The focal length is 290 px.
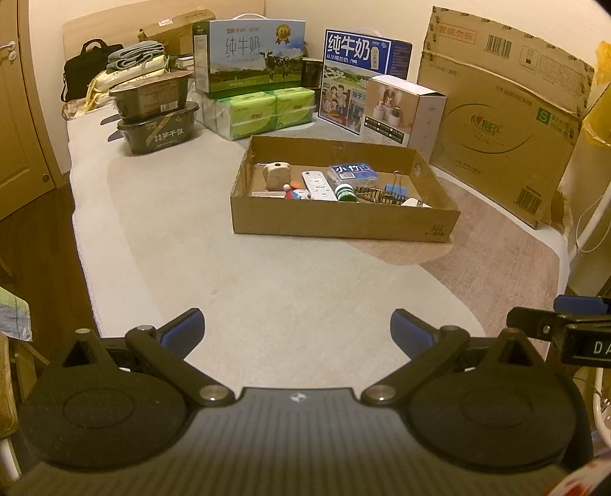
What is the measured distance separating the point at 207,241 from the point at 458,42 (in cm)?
63.3

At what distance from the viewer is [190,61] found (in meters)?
1.046

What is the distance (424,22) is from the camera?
872mm

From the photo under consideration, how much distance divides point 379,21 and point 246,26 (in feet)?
3.006

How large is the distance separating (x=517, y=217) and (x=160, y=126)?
823 mm

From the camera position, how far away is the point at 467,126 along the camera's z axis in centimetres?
50.5

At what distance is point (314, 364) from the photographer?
26.6 cm

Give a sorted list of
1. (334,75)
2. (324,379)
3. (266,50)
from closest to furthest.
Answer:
(324,379)
(266,50)
(334,75)

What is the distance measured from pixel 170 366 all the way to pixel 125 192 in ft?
1.646

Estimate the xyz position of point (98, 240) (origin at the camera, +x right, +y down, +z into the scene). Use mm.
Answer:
(-312, -2, 365)

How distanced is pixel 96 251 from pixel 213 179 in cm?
24.6

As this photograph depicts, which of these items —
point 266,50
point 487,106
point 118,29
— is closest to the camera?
point 487,106

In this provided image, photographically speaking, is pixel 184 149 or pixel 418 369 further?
pixel 184 149

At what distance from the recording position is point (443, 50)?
459 millimetres

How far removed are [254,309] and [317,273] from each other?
3.63 inches

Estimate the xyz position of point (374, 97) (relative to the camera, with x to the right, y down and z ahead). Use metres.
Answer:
(0.160, -0.304, 0.530)

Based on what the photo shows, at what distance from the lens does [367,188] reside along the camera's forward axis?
0.489 m

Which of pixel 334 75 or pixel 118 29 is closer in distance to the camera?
pixel 334 75

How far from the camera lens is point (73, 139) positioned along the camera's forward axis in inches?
26.60

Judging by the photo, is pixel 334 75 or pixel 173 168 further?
pixel 334 75

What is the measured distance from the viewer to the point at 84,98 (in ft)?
3.186

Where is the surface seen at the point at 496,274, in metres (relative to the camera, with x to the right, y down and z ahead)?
(0.310, 0.052, 0.367)

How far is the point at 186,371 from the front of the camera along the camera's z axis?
0.219ft
